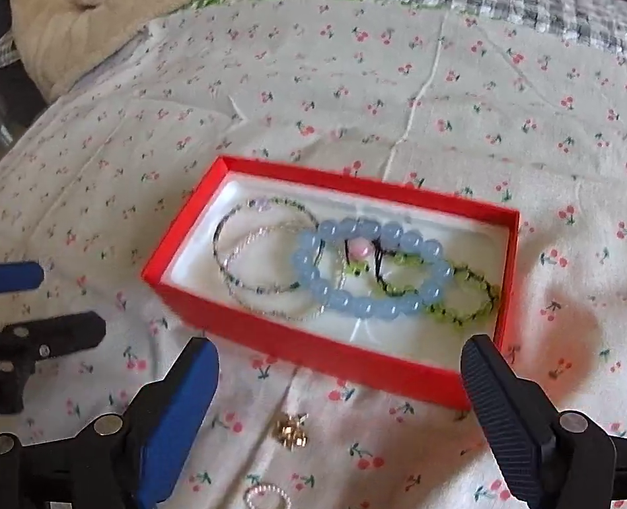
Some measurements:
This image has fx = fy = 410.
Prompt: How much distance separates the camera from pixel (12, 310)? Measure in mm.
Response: Maybe 271 millimetres.

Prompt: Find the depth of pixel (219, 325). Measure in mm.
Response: It's about 215 millimetres away.

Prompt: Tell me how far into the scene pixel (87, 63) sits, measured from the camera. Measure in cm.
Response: It's 51.9 centimetres away.

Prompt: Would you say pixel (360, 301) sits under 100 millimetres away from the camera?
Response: No.

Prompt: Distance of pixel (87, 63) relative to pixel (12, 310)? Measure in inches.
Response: Just about 17.2 inches.

